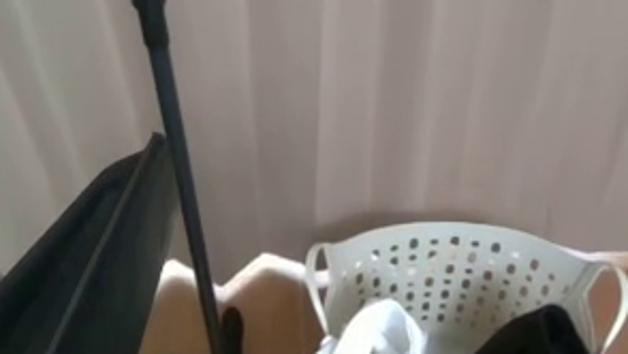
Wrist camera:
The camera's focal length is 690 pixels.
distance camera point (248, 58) 114.2 centimeters
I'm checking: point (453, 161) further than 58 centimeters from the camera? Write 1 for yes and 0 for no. 1
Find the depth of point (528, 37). 108.6 centimeters
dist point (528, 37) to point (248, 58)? 44.9 centimeters
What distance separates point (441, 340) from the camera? 128.0 centimeters
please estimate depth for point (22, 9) 100.9 centimeters
